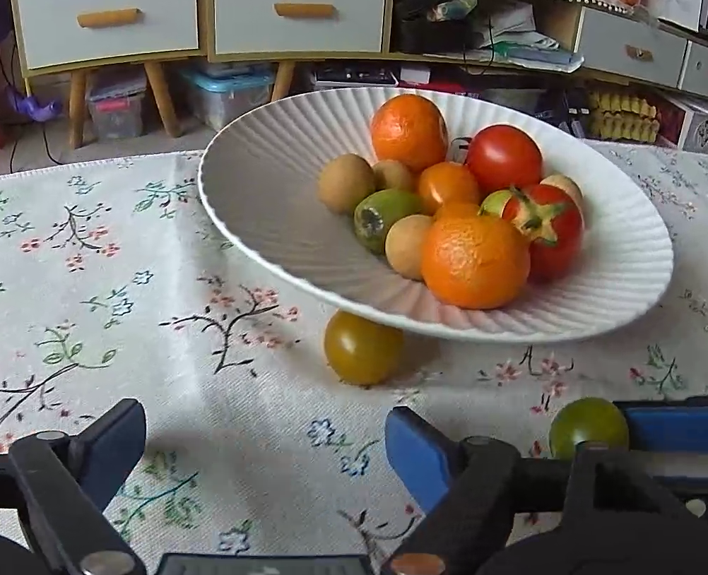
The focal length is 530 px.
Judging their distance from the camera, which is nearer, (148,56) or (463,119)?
(463,119)

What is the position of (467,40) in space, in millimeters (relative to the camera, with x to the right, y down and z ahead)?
(275, -554, 1089)

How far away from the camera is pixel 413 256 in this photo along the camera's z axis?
7.62 inches

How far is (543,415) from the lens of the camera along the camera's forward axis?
174 mm

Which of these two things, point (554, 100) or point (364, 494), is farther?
point (554, 100)

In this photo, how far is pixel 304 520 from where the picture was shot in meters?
0.137

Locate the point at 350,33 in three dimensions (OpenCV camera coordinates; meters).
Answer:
(0.009, -0.528, 1.013)

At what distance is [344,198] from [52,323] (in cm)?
13.1

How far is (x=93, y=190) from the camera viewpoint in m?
0.258

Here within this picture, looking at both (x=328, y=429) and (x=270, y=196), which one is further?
(x=270, y=196)

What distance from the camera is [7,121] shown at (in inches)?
38.91

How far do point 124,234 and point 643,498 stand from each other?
0.228 meters

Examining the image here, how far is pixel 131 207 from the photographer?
0.808 feet

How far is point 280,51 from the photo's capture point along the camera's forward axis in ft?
3.270

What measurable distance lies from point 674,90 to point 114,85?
1.576 metres

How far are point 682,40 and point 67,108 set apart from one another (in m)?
1.684

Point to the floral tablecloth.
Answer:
(32, 301)

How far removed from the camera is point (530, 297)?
185mm
